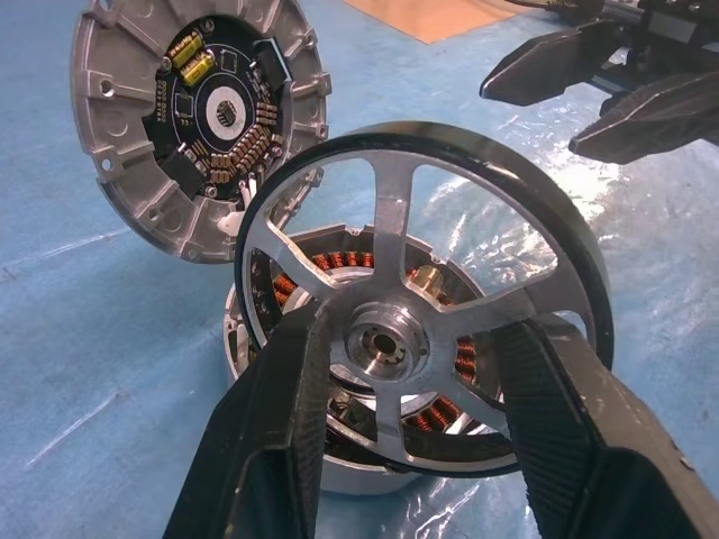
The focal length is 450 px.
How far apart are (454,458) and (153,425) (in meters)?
0.10

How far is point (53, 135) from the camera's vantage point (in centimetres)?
23.1

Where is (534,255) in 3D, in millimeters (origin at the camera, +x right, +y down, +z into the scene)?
(94, -9, 242)

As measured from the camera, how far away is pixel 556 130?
14.28 inches

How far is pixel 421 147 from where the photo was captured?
8.1 cm

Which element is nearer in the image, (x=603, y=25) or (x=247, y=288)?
(x=247, y=288)

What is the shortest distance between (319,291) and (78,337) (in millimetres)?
113

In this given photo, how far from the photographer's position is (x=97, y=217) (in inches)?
7.93

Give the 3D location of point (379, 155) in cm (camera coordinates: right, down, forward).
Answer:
(0.3, -2.2, 8.4)

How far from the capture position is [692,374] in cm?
22.0

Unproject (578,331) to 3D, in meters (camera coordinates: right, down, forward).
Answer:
(0.038, 0.011, 0.078)

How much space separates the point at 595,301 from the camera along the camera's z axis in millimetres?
81

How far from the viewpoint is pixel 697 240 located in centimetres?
29.6

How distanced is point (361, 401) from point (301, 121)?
0.323ft

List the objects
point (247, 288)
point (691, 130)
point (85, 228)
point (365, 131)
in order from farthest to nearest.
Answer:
point (85, 228), point (691, 130), point (247, 288), point (365, 131)

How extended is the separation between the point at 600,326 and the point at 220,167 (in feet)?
0.38

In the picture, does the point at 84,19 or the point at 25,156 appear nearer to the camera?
the point at 84,19

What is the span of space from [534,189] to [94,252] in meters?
0.18

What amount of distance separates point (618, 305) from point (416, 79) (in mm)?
248

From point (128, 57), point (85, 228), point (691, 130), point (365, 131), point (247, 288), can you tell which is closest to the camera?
point (365, 131)

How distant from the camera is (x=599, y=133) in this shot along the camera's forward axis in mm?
151

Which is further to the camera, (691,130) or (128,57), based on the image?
(691,130)

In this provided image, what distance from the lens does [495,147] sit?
0.271 feet
